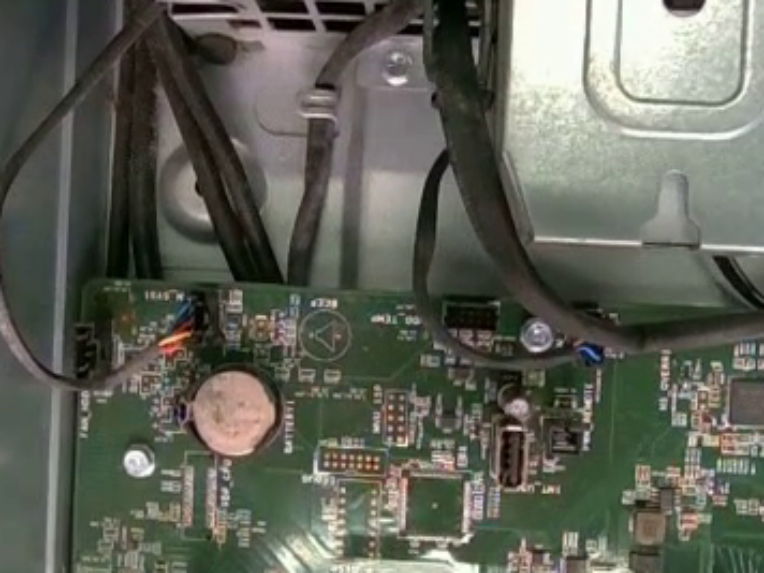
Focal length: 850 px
Splitting the image down the middle and listing items per half, on which half's list, left or right, does the coin battery at pixel [230, 408] appear?
=> left
Which side edge of the image is the coin battery at pixel [230, 408] close to, left or right?
=> left
